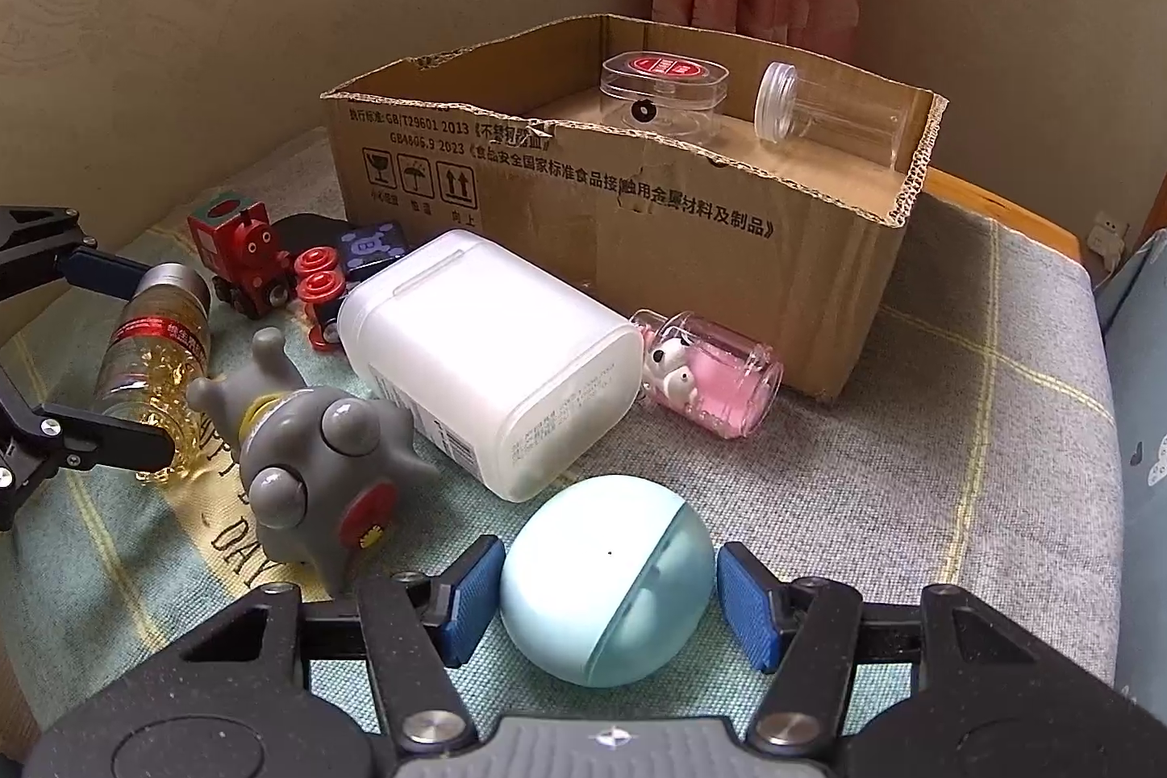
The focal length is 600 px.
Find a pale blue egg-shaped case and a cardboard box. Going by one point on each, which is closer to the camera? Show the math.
Pale blue egg-shaped case: pixel (608, 579), depth ~ 11.7 cm
Cardboard box: pixel (633, 185), depth ~ 18.5 cm
Depths: 11.7 < 18.5
Closer to the camera: pale blue egg-shaped case
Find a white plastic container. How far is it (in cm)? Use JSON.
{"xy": [488, 362], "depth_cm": 16.1}
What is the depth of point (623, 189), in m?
0.188
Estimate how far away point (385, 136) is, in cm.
22.4
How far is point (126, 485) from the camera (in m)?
0.173
